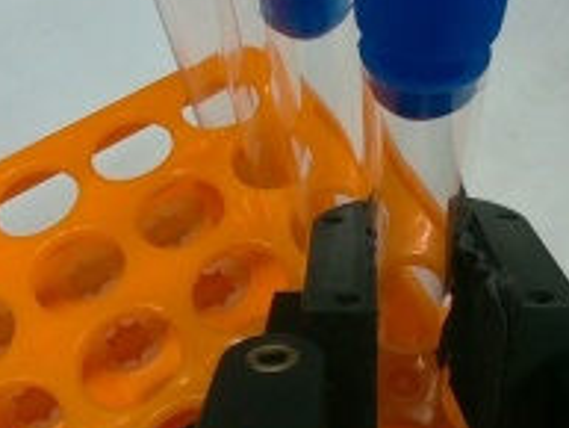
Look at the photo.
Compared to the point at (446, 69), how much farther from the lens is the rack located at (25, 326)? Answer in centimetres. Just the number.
6.7
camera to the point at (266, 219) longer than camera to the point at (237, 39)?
yep
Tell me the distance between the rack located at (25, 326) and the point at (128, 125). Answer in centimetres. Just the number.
5.1
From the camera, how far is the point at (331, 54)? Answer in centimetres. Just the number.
7.8
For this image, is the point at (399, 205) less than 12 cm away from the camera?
yep
